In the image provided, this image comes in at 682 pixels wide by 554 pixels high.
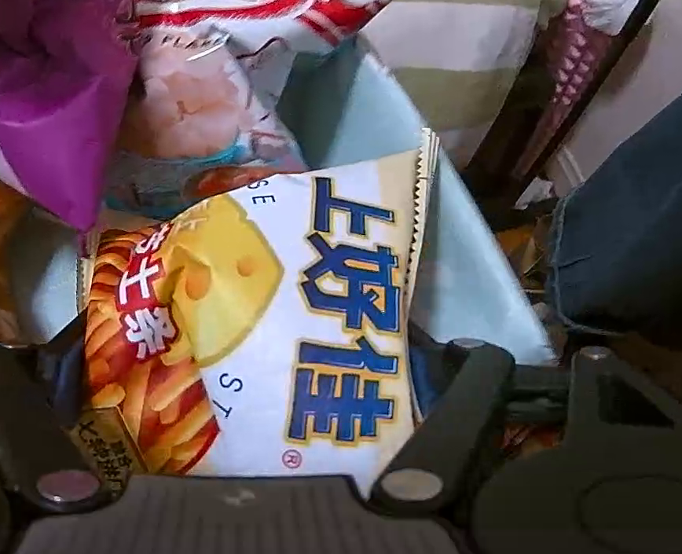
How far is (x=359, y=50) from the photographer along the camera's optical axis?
7.16 inches

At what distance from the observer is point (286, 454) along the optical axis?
0.339 ft

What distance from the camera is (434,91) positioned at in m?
0.58

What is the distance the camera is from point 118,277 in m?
0.12

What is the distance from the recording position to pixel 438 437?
73mm

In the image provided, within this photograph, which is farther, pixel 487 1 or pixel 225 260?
pixel 487 1

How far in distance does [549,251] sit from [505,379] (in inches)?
17.67

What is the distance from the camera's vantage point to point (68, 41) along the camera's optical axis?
125 millimetres

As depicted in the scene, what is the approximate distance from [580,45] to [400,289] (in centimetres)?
73.6

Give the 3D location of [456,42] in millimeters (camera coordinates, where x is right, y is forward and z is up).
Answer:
(124, 553, 231)

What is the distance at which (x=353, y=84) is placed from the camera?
18.5cm

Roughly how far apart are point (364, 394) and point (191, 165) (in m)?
0.08

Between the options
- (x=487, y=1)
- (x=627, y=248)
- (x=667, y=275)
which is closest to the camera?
(x=667, y=275)

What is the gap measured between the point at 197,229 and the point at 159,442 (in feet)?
0.14

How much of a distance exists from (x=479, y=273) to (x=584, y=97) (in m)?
0.59

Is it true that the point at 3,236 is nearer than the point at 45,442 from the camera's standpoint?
No

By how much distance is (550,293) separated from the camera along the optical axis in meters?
0.50

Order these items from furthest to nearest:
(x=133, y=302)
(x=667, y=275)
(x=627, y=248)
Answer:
(x=627, y=248) → (x=667, y=275) → (x=133, y=302)

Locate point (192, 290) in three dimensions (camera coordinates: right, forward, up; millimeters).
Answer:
(-28, 111, -3)

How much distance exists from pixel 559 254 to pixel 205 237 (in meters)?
0.43

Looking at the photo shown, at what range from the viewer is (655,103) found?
0.72 m

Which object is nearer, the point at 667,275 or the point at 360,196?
the point at 360,196

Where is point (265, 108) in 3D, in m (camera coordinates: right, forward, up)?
(-0.021, 0.160, 0.047)
